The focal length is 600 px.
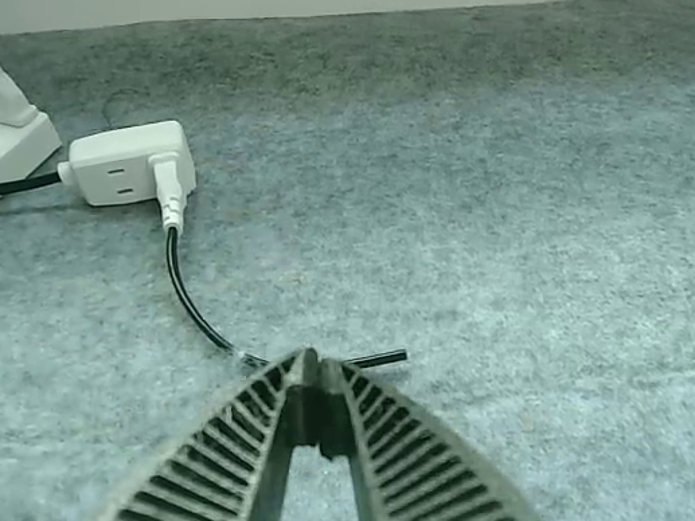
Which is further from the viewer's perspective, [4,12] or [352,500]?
[4,12]

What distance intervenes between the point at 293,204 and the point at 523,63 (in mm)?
185

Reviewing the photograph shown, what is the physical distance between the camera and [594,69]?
0.36 meters

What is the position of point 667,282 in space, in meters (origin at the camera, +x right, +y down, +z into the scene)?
(0.132, 0.009, 0.246)

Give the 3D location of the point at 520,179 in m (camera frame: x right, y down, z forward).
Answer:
(0.085, -0.040, 0.293)

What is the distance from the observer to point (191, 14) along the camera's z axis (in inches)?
15.95

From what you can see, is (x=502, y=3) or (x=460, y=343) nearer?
(x=460, y=343)

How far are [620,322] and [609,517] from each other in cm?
7.8

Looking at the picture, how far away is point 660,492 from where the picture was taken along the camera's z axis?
0.19 meters

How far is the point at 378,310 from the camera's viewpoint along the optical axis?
239 millimetres

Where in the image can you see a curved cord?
(191, 304)

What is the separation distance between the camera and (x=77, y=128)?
0.33m

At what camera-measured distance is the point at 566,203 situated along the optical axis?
11.05 inches

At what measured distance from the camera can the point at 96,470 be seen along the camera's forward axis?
0.20 meters

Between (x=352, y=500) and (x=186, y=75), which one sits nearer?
(x=352, y=500)

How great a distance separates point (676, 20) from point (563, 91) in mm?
135

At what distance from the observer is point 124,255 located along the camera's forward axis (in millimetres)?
264

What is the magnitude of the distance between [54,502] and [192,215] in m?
0.13
